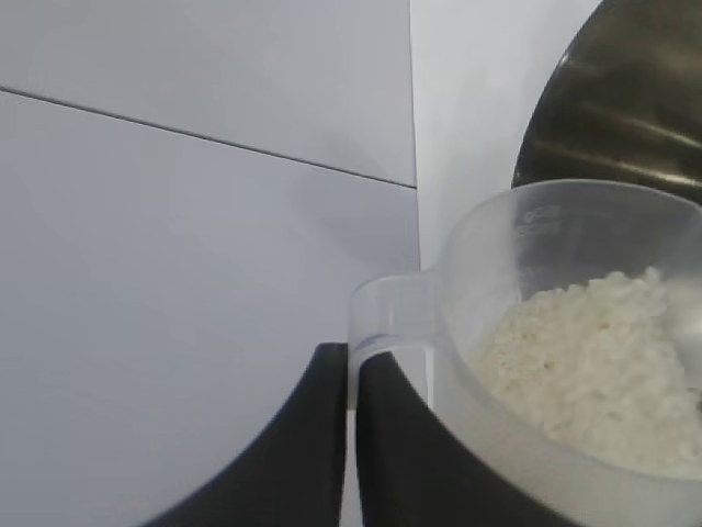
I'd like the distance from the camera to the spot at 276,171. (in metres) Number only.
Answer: 0.439
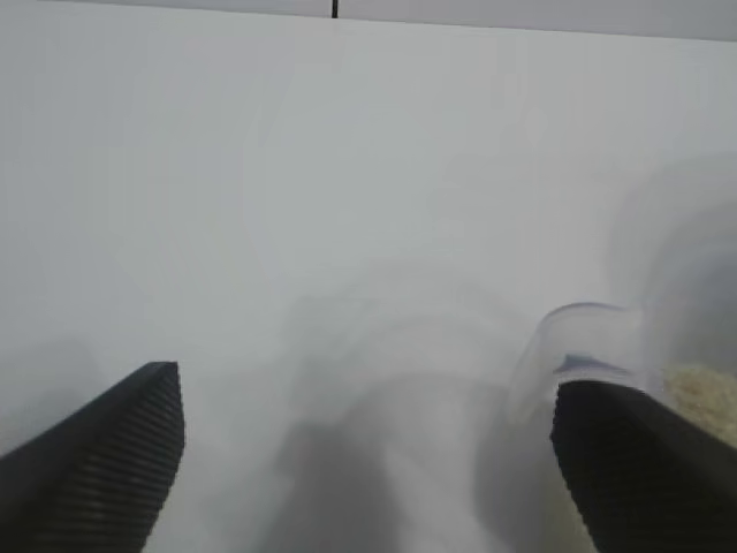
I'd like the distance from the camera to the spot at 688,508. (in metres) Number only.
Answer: 0.079
